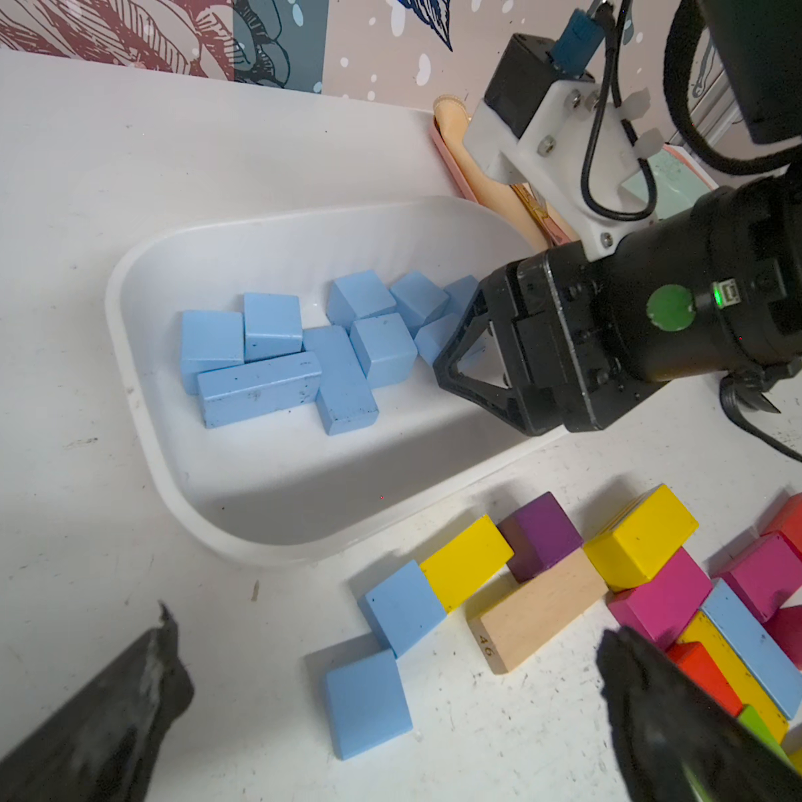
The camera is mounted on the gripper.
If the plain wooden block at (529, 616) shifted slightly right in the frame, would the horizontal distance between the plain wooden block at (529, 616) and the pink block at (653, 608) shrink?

yes

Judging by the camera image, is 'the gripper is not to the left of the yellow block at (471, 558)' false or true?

false

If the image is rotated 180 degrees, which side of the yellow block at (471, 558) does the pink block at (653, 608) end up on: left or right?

left

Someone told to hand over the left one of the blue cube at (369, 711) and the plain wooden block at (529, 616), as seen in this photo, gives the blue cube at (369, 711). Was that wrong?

no

